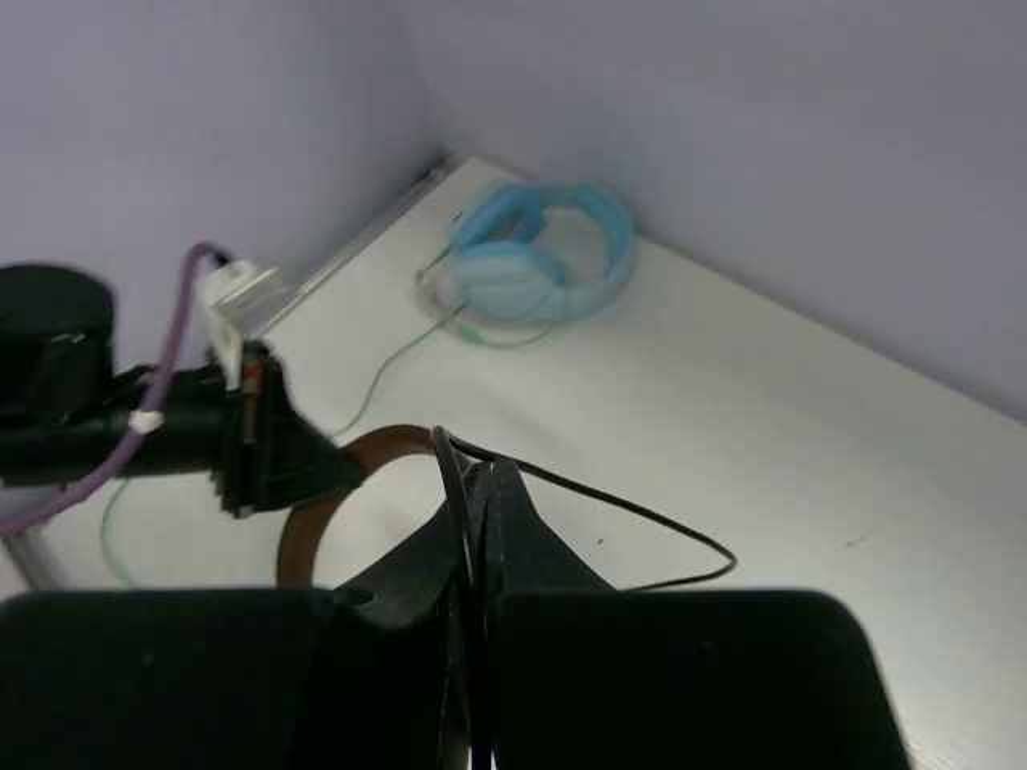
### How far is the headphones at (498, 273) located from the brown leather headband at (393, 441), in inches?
The straight-line distance between the headphones at (498, 273) and the brown leather headband at (393, 441) is 10.5 inches.

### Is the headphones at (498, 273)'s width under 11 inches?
Yes

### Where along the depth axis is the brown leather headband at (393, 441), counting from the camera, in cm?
The camera sees the brown leather headband at (393, 441) at a depth of 44.3 centimeters.

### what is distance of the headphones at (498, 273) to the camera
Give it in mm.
The headphones at (498, 273) sits 649 millimeters from the camera.

